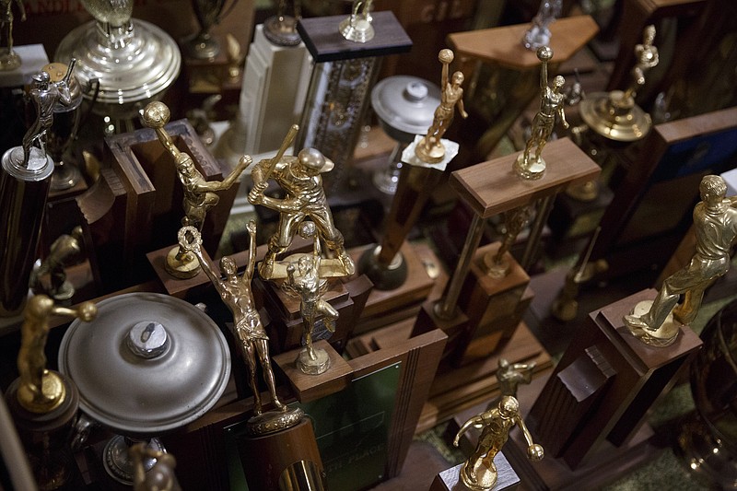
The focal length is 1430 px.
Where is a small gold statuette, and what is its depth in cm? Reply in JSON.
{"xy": [245, 327], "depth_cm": 112.0}
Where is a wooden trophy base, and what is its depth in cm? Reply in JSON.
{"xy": [491, 304], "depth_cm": 136.7}
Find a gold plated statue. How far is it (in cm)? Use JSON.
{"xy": [191, 186], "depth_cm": 115.7}
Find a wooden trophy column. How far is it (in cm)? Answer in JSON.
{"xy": [601, 401], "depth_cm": 128.1}
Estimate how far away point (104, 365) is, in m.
1.063
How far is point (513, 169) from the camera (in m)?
1.282
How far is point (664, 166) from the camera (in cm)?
143.2
